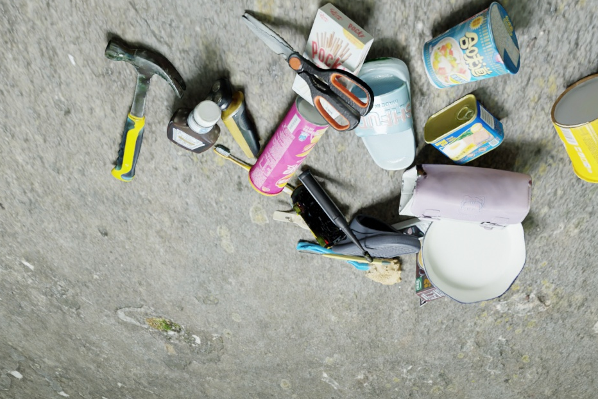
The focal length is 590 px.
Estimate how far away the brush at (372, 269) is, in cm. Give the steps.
Edges: (297, 249), (401, 270)
True size parallel to the image plane ≈ 23.9 cm
Size in the image = √((401 - 297)² + (270 - 249)²) = 106 px
Depth = focal length · true size / size in the image = 590 · 23.9 / 106 = 133.0 cm
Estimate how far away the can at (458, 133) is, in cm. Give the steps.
Edges: (435, 147), (492, 114)
True size parallel to the image plane ≈ 10.6 cm
Size in the image = √((492 - 435)² + (147 - 114)²) = 66 px
Depth = focal length · true size / size in the image = 590 · 10.6 / 66 = 94.8 cm
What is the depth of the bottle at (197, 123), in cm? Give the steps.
Edges: (167, 128), (220, 128)
True size parallel to the image plane ≈ 8.5 cm
Size in the image = 220 - 167 = 53 px
Depth = focal length · true size / size in the image = 590 · 8.5 / 53 = 94.6 cm
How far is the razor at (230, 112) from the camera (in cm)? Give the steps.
Edges: (213, 84), (259, 152)
True size parallel to the image plane ≈ 13.8 cm
Size in the image = √((259 - 213)² + (152 - 84)²) = 82 px
Depth = focal length · true size / size in the image = 590 · 13.8 / 82 = 99.3 cm
